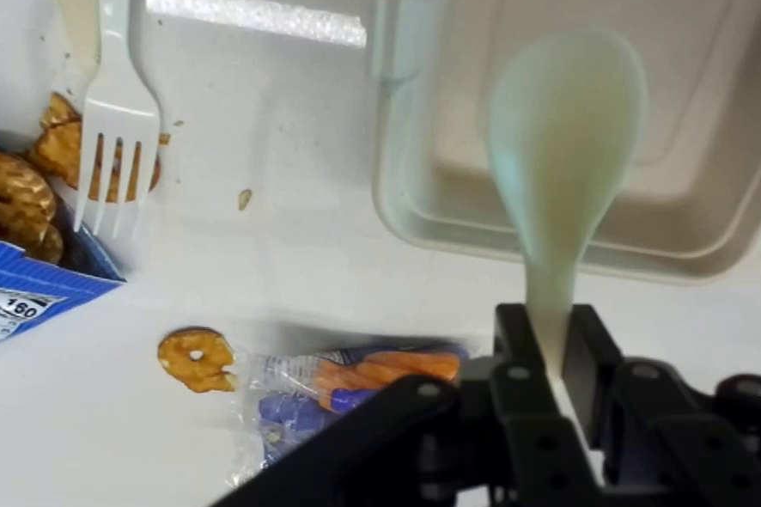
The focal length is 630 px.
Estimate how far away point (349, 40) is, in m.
0.22
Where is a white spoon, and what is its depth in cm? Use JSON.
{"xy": [566, 107], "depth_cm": 15.3}
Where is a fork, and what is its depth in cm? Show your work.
Position in the image: (119, 103)
Edge pixels: (85, 103), (159, 109)
Size in the image = √((159 - 85)² + (109 - 103)²) = 74 px
Real size ≈ 2.6 cm
Distance = focal length · real size / size in the image = 630 · 2.6 / 74 = 22.1 cm
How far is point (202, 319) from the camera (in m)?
0.30
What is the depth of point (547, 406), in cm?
11.4
